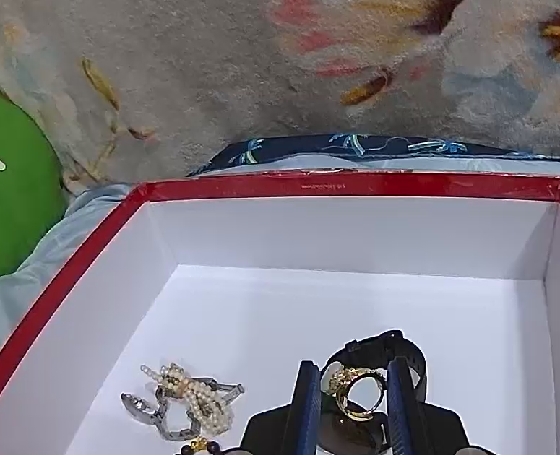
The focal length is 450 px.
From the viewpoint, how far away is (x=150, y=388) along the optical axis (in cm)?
30.3

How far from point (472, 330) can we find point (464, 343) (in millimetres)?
12

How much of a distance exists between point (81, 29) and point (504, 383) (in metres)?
0.50

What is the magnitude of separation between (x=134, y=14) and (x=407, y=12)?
25.5 cm

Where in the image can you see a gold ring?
(354, 393)

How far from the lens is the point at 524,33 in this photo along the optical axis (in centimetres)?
29.7

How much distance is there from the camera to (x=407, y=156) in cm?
37.7

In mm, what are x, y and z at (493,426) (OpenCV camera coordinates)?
(118, 113, 214)

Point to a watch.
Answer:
(389, 352)

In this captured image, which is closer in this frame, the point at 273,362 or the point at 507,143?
the point at 273,362

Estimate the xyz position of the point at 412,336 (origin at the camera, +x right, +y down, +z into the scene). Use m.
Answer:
(0.088, 0.073, 0.283)

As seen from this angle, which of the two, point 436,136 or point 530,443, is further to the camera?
point 436,136

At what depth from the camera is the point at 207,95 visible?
44.6 centimetres

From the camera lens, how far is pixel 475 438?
0.696 feet

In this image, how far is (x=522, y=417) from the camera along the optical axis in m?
0.21

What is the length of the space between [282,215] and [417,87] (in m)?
0.17

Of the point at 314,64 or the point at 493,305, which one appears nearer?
the point at 493,305

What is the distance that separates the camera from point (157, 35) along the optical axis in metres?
0.40

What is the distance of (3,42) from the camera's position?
0.46 m
